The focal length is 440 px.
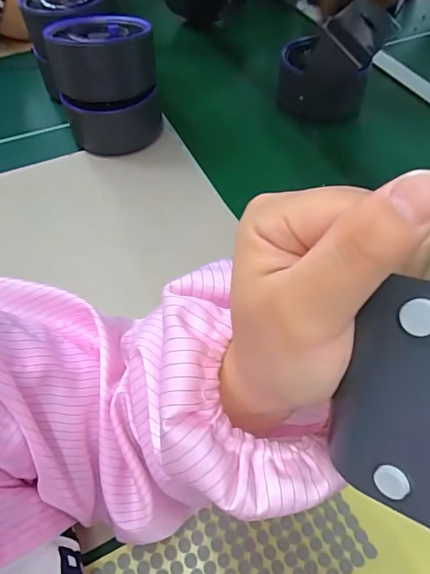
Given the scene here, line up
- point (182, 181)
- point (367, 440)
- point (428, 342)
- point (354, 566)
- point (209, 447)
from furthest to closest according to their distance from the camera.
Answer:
point (182, 181) > point (354, 566) > point (209, 447) > point (367, 440) > point (428, 342)

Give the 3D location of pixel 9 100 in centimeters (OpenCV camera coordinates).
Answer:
(-35.7, -32.5, 76.7)

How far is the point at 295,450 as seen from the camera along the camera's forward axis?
195mm

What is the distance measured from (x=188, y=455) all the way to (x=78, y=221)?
0.564 metres

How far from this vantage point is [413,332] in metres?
0.119

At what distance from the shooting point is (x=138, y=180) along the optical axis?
0.655 metres

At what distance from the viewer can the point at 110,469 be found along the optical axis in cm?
29.1

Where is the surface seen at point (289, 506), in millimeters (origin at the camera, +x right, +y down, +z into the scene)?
(30, 88, 176)

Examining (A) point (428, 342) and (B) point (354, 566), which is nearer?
(A) point (428, 342)

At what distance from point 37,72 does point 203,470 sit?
0.838 m

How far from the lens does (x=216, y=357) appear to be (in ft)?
0.635

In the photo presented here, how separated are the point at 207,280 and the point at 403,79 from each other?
0.690 meters

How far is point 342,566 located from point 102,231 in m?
0.528

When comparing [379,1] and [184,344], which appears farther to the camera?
[379,1]

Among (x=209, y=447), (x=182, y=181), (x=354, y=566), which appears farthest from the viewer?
(x=182, y=181)

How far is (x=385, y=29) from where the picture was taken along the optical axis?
665 mm

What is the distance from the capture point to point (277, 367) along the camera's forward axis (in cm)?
14.2

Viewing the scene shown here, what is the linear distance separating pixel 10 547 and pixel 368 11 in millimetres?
750

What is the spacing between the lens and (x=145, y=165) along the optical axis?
65.0cm

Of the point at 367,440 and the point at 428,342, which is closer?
the point at 428,342

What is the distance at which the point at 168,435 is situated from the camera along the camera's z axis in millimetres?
172

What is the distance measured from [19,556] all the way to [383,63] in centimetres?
77.6

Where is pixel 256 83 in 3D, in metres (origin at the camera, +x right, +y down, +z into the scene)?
(0.077, -0.382, 0.826)
